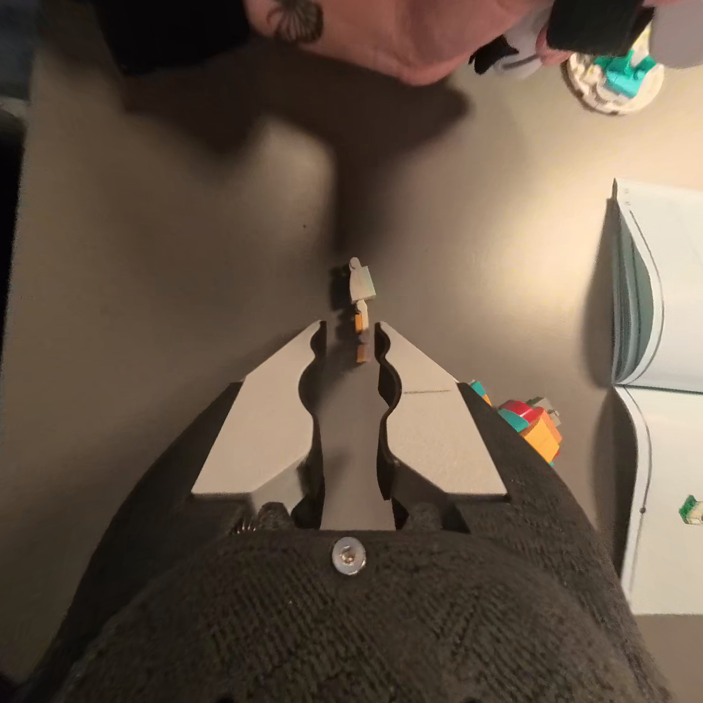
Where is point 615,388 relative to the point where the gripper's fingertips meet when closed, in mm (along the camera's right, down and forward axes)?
(150, 35, 14)

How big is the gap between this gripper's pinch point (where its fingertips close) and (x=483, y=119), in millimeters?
151

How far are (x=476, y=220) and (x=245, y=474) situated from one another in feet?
0.578

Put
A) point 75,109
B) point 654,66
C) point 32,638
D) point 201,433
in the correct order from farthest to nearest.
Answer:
point 654,66 > point 75,109 > point 32,638 > point 201,433

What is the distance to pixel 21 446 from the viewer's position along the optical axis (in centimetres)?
14.0

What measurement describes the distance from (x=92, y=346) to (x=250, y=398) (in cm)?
11.5

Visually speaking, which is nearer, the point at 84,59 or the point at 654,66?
the point at 84,59

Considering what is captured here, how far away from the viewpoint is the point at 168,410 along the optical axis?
147 millimetres

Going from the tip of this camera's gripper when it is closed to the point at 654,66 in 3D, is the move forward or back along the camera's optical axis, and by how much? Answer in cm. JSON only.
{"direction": "forward", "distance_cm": 3.0}

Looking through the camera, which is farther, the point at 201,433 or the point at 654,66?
the point at 654,66

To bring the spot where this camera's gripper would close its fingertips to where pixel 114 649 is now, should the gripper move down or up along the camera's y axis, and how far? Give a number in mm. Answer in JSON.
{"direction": "down", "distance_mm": 55}

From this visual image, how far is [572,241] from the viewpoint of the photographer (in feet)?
0.576

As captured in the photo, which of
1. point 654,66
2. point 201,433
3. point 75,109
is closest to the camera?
point 201,433

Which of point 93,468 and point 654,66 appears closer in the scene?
point 93,468

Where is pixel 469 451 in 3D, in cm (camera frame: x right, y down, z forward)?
(2.9, 2.5, 7.3)

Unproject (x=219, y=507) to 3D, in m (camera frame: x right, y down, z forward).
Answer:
(-0.028, 0.032, 0.062)

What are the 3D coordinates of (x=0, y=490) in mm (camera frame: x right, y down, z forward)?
(-163, 65, 137)

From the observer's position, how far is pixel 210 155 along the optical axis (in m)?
0.160

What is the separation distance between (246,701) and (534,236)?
214mm

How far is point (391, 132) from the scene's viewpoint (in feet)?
0.562

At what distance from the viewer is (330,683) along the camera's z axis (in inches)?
1.49

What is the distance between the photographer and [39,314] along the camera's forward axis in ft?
0.477

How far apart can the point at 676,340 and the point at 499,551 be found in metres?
0.186

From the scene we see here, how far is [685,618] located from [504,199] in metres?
0.255

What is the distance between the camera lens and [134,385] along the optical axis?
0.482ft

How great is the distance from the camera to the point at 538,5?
107 millimetres

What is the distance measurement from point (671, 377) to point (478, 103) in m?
0.193
